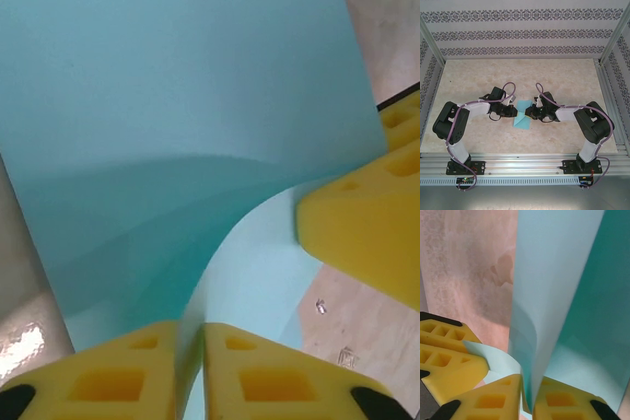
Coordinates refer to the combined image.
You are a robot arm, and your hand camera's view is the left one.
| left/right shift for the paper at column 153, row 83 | left 0.010 metres |
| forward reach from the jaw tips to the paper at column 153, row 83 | 0.037 metres |
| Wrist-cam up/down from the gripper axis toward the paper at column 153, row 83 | up |
